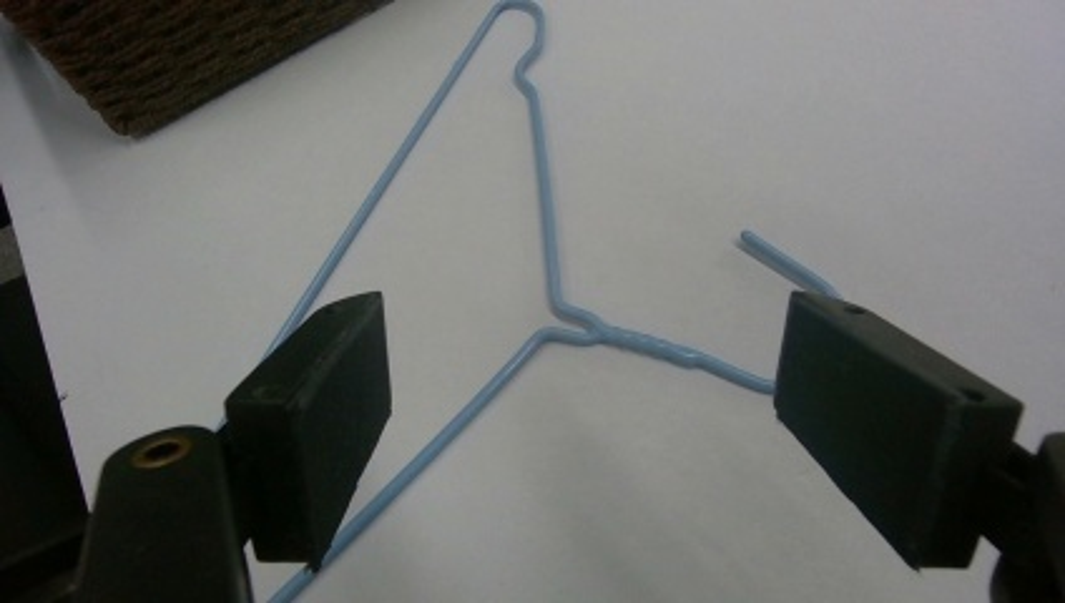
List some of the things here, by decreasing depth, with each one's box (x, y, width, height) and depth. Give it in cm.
brown wicker basket: [0, 0, 389, 136], 28.2 cm
blue wire hanger: [266, 0, 573, 603], 19.8 cm

